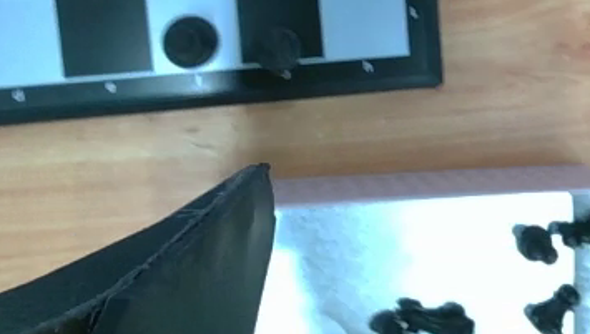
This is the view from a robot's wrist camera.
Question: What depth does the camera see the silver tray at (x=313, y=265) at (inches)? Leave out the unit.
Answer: 12.1

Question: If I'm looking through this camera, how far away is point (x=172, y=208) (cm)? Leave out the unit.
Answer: 30.8

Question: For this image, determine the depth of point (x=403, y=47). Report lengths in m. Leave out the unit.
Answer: 0.280

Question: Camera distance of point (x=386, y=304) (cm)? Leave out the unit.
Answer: 31.2

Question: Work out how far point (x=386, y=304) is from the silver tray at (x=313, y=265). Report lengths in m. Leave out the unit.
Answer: 0.036

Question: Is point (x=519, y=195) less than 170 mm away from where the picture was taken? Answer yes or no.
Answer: No

